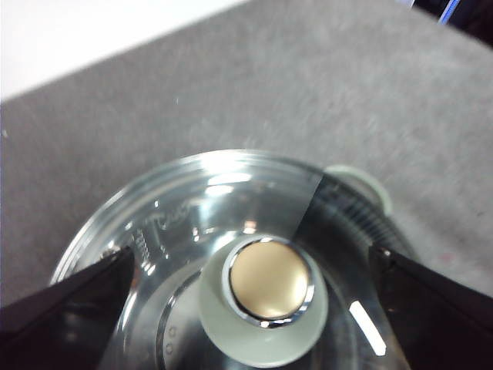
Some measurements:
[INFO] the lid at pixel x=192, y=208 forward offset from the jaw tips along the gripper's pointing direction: 13.7 cm.
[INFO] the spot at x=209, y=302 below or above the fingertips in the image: Below.
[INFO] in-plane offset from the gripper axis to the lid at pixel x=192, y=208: Left 4.7 cm, down 4.2 cm.
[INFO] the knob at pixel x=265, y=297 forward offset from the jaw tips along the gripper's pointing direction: 2.5 cm.
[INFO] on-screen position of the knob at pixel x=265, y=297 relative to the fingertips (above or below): Below.
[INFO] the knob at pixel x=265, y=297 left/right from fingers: Right 0.6 cm.
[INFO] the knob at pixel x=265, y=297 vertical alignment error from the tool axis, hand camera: Down 3.9 cm.
